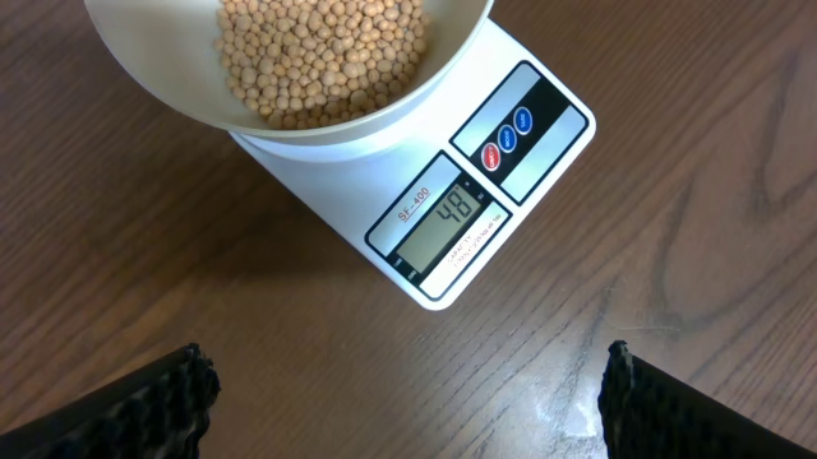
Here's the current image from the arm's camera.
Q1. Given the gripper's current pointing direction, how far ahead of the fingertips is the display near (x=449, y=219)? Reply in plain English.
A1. I'd say 14.5 cm.

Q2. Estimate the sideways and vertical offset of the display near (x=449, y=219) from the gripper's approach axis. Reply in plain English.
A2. It's 2.2 cm right and 2.7 cm down in the gripper's frame.

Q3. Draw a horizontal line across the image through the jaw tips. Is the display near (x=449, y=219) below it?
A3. No.

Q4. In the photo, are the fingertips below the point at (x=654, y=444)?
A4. No.

